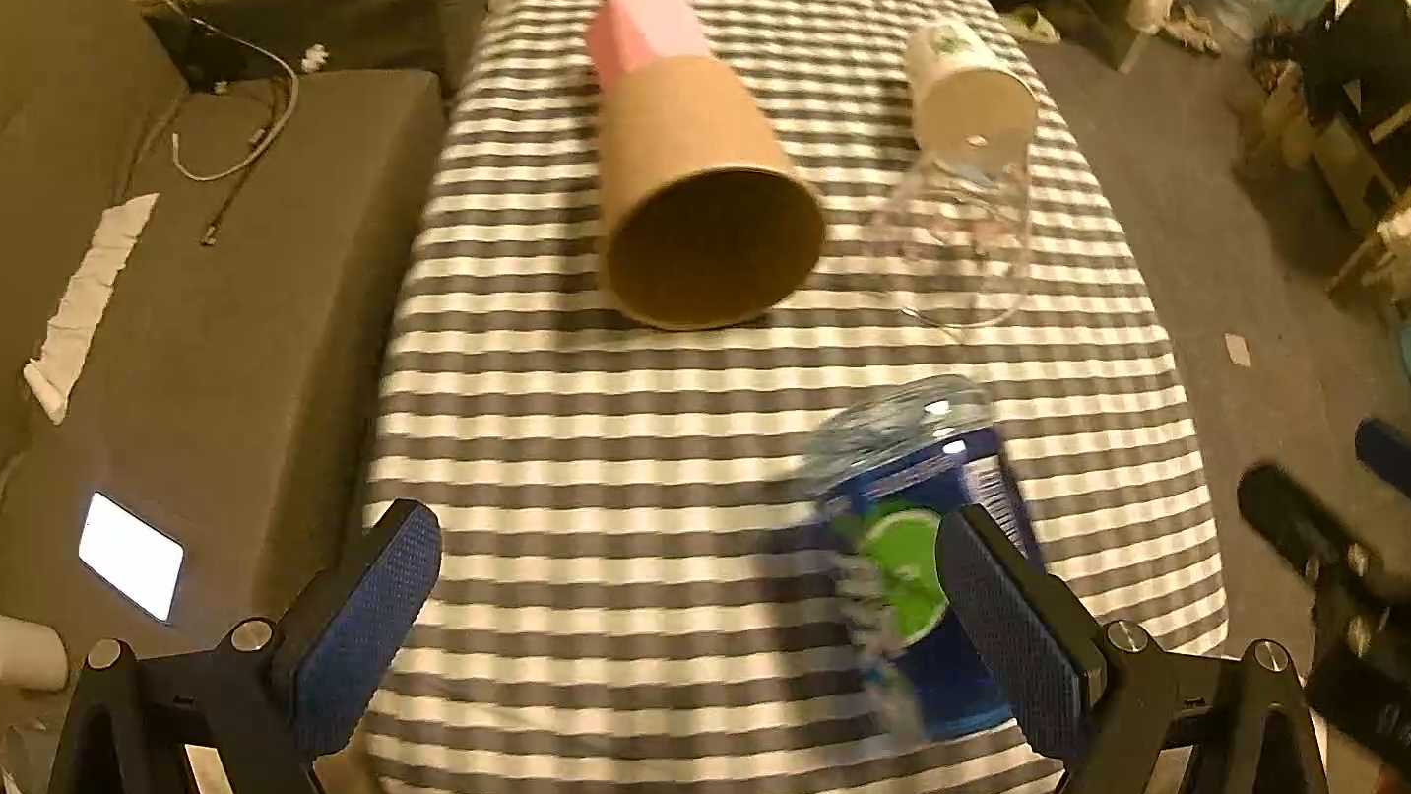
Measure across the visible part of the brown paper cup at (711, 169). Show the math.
Physical span ≈ 11.4 cm
Opposite edges: (710, 58), (713, 326)
Span in pixels = √((713 − 710)² + (326 − 58)²) = 268 px
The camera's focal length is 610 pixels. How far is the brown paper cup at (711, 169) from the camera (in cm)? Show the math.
Depth = focal length × physical span ÷ span in pixels = 610 × 11.4 ÷ 268 = 25.9 cm
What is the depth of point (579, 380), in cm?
24.2
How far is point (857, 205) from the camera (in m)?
0.293
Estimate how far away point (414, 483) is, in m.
0.217
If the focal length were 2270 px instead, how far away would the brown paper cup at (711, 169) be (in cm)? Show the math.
Depth = focal length × physical span ÷ span in pixels = 2270 × 11.4 ÷ 268 = 96.6 cm
